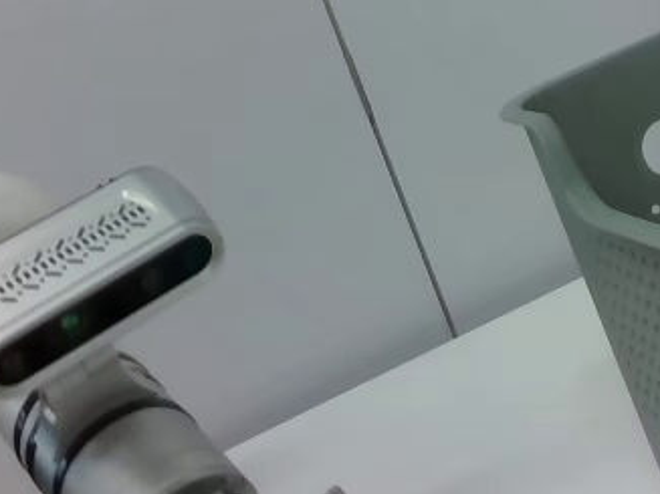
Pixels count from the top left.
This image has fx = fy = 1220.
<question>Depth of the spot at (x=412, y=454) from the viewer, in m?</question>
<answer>0.71 m</answer>
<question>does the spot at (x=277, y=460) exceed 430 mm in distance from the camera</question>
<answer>yes</answer>
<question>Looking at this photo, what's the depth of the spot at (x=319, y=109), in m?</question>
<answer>0.84 m</answer>
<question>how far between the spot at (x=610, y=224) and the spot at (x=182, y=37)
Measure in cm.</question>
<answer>44 cm</answer>
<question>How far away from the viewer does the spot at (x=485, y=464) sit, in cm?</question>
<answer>67 cm</answer>
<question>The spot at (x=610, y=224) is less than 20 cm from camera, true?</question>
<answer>no</answer>
